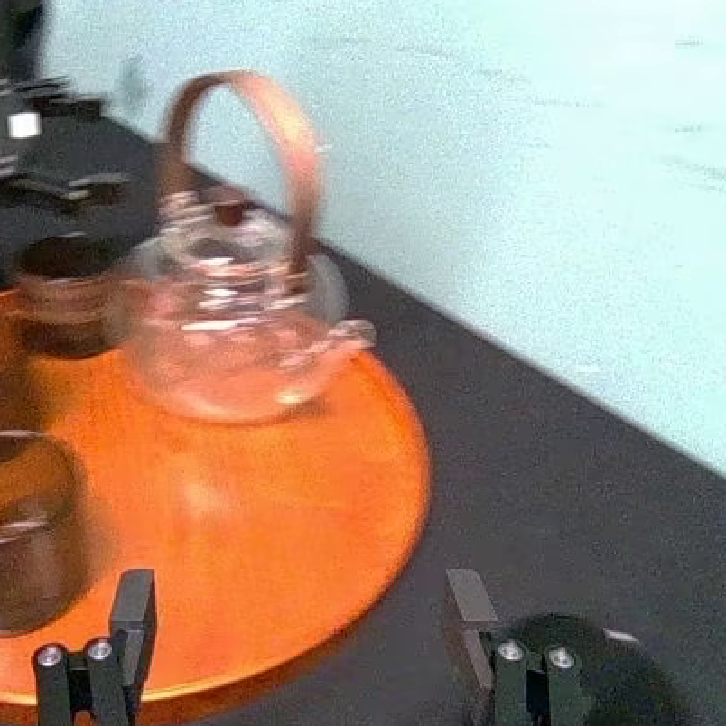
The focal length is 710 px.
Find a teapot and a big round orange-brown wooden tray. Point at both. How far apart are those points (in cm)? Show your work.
Teapot: at (228, 307), depth ≈ 38.9 cm
Big round orange-brown wooden tray: at (273, 530), depth ≈ 35.8 cm
Difference in the image plane ≈ 11.7 cm
Depth difference = 38.9 − 35.8 = 3.1 cm
Distance = √(difference in the image plane² + depth difference²) = √(11.7² + 3.1²) = 12.1 cm
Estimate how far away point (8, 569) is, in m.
0.270
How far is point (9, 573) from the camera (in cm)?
27.2
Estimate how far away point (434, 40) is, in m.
0.500
